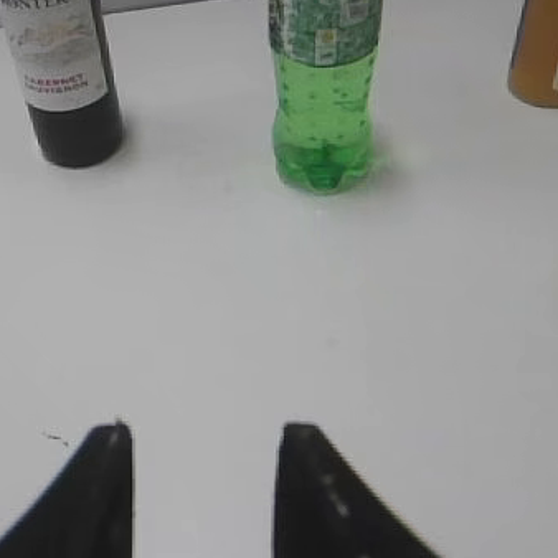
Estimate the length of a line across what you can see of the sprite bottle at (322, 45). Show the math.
Actual size ≈ 5.9 cm
Edge pixels: (271, 45), (377, 45)
Apparent size = 377 − 271 = 106 px
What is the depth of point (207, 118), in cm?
59.2
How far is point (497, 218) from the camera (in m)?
0.496
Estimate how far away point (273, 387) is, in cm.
42.2
